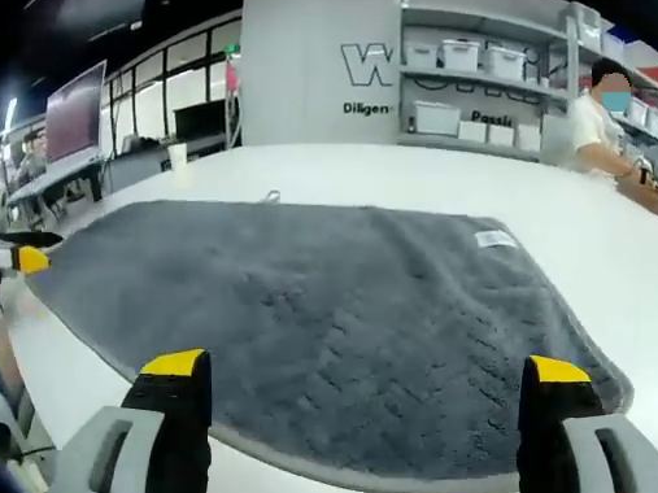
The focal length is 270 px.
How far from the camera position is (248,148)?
114.3cm

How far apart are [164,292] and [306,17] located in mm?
3025

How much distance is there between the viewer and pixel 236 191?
1.687 feet

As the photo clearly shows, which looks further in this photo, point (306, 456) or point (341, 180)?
point (341, 180)

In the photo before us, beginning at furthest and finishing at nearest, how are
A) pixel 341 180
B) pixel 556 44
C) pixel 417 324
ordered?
pixel 556 44 → pixel 341 180 → pixel 417 324

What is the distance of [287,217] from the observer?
1.200 feet

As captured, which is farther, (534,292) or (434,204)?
(434,204)

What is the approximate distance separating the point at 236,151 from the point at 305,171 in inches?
24.43

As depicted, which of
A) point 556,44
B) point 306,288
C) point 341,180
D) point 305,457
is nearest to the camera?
point 305,457

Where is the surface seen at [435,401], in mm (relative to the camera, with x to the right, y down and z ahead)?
(57, 88, 127)

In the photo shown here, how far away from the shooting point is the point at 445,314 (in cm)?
19.3

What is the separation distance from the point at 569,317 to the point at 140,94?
224.91 inches

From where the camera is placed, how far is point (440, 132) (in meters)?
2.058

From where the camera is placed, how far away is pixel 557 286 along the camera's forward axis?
0.200 meters

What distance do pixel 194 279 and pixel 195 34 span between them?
4.543 meters

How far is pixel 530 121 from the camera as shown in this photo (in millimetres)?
2007

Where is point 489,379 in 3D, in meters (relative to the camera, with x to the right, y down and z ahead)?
(0.095, 0.083, 0.132)

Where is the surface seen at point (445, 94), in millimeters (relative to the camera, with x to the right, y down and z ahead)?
(1104, -1480, 2182)

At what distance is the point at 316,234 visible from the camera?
1.047ft

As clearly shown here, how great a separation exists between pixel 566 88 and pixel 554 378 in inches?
125.88

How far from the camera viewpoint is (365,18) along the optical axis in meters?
2.017

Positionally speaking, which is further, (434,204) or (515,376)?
(434,204)

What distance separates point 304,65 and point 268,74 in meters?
0.400
